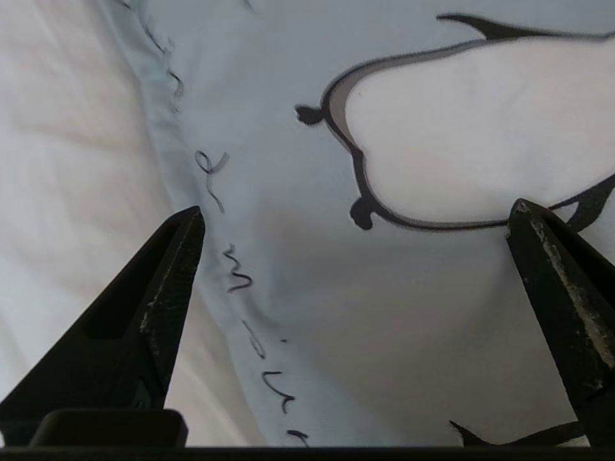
**Question:** How far apart are the point at x=234, y=385 and the point at x=75, y=80 in real space, point to point in centimeters?
**Answer:** Around 18.4 centimetres.

**Question:** What's the depth to the point at x=117, y=225 in centimeters?
**Answer:** Around 21.6 centimetres.

**Question:** If I drew a straight line from the point at x=35, y=246 to the point at x=107, y=148, how long would it be in centimeters?
**Answer:** Around 6.0 centimetres.

